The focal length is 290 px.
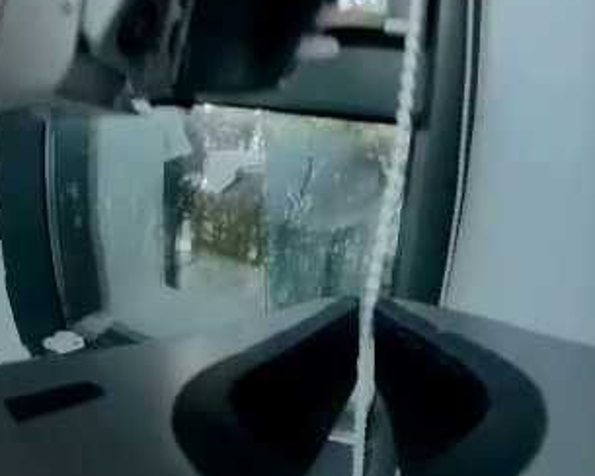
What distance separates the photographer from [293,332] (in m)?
0.090

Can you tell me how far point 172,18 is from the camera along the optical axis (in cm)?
8.1

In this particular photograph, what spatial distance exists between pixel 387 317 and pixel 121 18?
0.121 metres

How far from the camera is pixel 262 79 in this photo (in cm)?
10.6

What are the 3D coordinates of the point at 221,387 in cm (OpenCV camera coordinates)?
(-1.7, 3.3, 6.5)

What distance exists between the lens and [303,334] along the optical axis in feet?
0.288

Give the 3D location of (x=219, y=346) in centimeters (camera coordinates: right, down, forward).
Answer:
(-2.1, 2.9, 8.0)

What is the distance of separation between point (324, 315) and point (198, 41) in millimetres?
104

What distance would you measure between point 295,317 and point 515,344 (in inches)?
2.59

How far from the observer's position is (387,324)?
0.096 meters

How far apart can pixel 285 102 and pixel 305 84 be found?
0.027m

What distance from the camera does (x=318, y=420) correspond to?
0.315 ft

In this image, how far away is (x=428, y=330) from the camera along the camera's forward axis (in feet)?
0.267

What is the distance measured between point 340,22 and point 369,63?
48 millimetres

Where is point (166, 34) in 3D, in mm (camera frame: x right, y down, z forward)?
(-48, -65, 84)

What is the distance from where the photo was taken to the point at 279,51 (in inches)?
3.86

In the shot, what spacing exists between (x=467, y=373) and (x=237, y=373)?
0.174 feet

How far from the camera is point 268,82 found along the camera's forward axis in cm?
10.7
